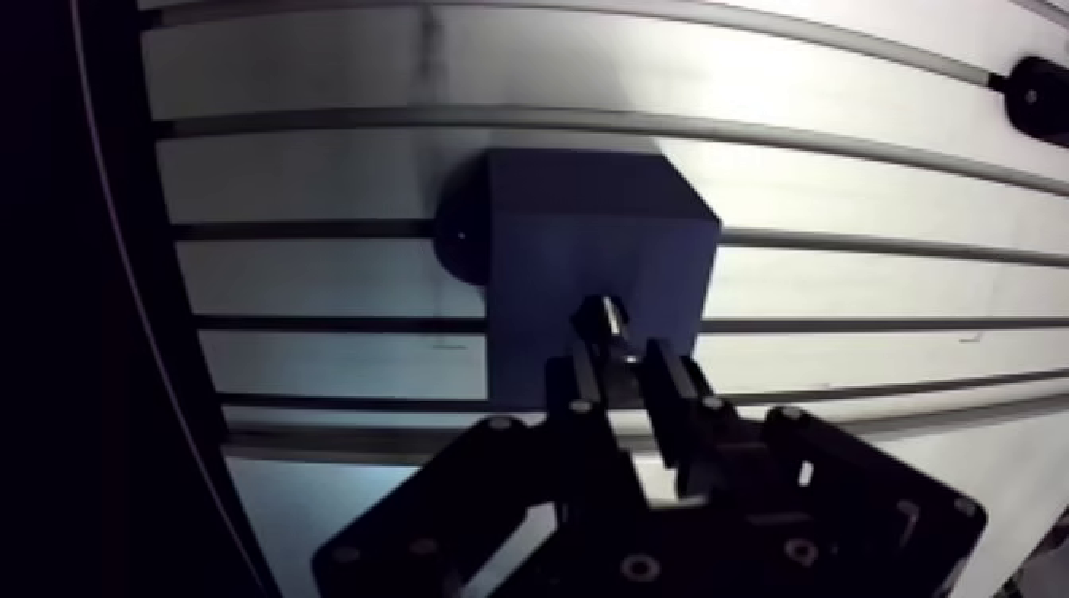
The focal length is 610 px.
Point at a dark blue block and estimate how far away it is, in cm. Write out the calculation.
Location: (603, 223)
Edges: (488, 278), (707, 276)
Apparent size = sqrt((707 - 488)^2 + (278 - 276)^2) = 219 px
True size: about 7.4 cm
Depth = focal length * true size / apparent size = 610 * 7.4 / 219 = 20.6 cm
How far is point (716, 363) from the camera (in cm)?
31.1
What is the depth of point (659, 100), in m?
0.24
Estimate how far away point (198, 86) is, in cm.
22.0
